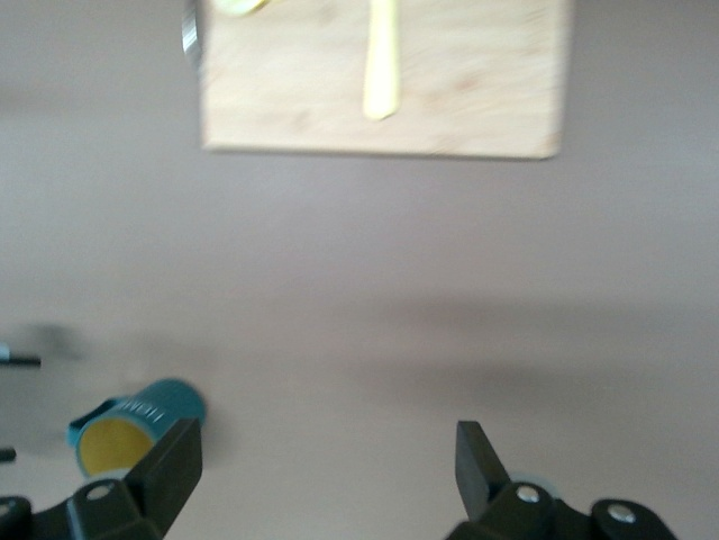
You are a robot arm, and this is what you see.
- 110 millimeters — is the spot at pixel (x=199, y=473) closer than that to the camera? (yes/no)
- no
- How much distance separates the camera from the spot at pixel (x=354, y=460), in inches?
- Maybe 18.6 inches.
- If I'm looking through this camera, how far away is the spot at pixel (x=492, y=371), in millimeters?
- Roughly 444 millimeters from the viewpoint.
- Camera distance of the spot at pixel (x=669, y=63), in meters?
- About 0.390 meters from the camera.
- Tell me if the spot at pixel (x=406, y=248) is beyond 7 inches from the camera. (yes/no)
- yes
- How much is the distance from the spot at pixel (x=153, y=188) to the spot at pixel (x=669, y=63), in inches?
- 20.1 inches
